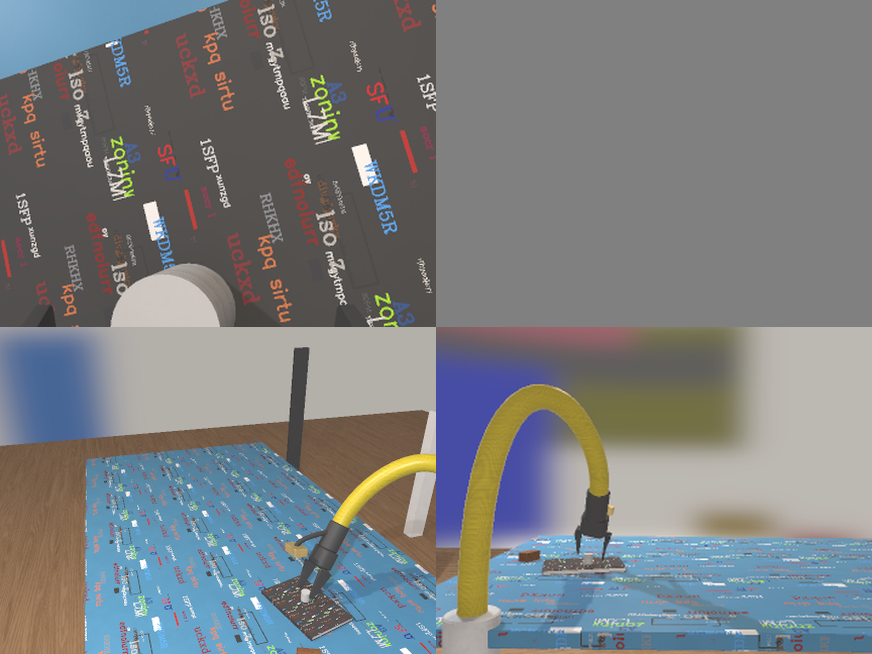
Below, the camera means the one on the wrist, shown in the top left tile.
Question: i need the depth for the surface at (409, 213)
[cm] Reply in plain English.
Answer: About 13.2 cm.

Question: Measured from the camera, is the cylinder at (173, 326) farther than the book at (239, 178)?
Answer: no

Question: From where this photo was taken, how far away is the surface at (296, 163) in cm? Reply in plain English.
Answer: Looks like 13.8 cm.

